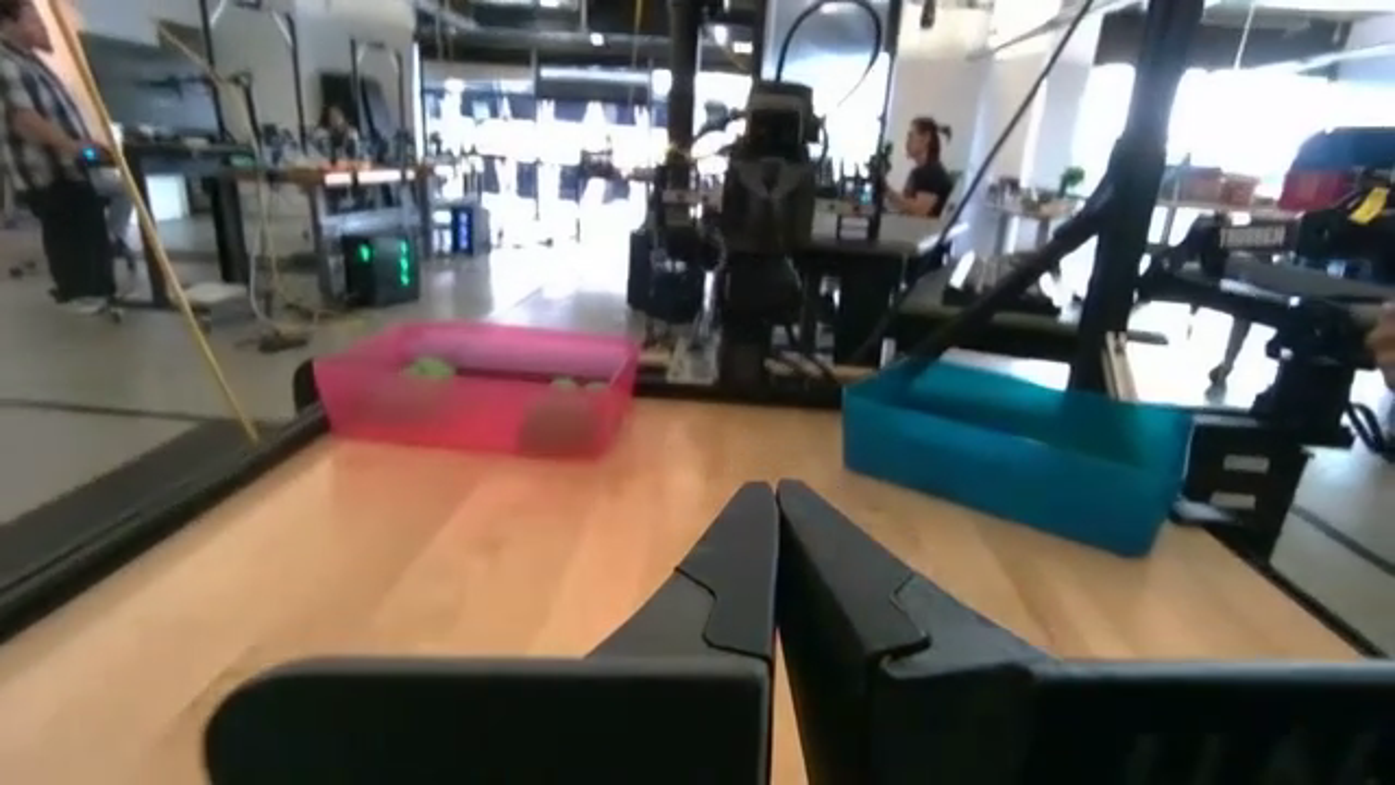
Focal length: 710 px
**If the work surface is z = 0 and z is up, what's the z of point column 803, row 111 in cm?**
28.5 cm

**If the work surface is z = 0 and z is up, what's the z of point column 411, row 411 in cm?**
3.0 cm

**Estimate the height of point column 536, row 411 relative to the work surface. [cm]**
4.0 cm

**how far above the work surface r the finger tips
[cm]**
19.5 cm

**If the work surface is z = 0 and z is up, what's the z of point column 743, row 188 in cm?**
22.4 cm

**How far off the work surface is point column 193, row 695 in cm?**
0.0 cm

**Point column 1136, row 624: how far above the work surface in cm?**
0.0 cm

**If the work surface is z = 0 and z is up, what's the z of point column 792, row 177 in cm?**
23.5 cm

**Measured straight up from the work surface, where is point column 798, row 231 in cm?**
19.4 cm

